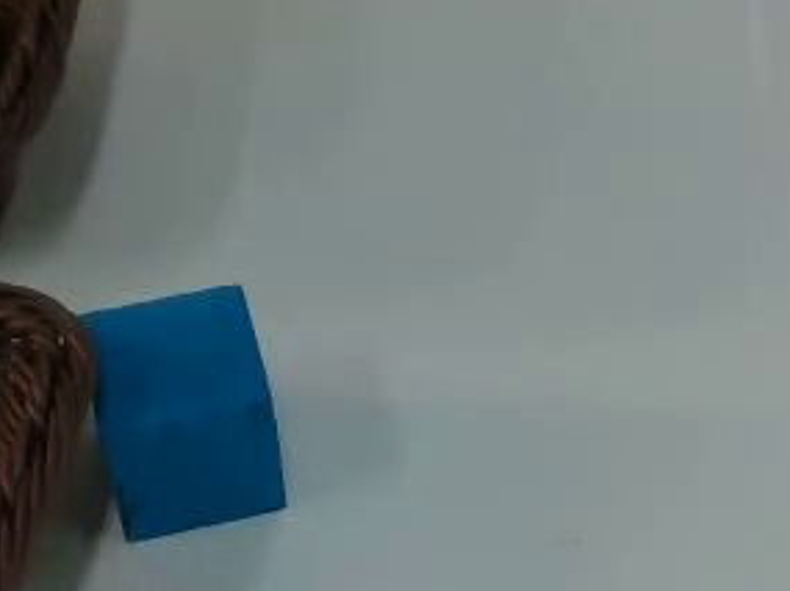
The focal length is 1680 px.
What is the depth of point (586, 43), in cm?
65.0
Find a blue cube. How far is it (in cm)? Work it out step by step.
Position in the image: (189, 412)
Edges: (162, 297), (207, 526)
Size in the image = sqrt((207 - 162)^2 + (526 - 297)^2) = 233 px
Actual size: about 6.8 cm
Depth = focal length * actual size / size in the image = 1680 * 6.8 / 233 = 49.0 cm
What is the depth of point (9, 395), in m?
0.47
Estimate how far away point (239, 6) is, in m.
0.67
